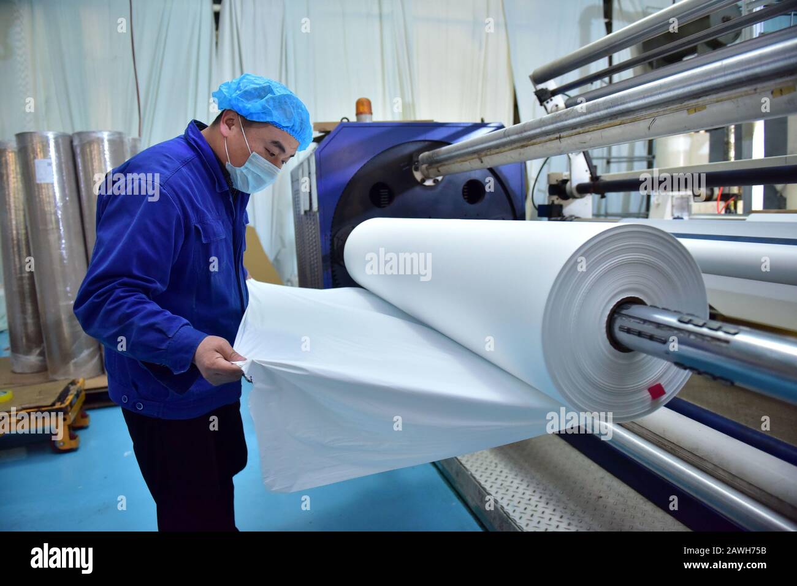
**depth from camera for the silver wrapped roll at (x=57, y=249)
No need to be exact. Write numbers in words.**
three hundred seventy-three centimetres

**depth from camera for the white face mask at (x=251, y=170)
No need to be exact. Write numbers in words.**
one hundred ninety-one centimetres

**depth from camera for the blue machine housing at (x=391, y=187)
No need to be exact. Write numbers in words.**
two hundred eighty-four centimetres

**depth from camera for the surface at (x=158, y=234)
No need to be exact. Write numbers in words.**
one hundred sixty-two centimetres

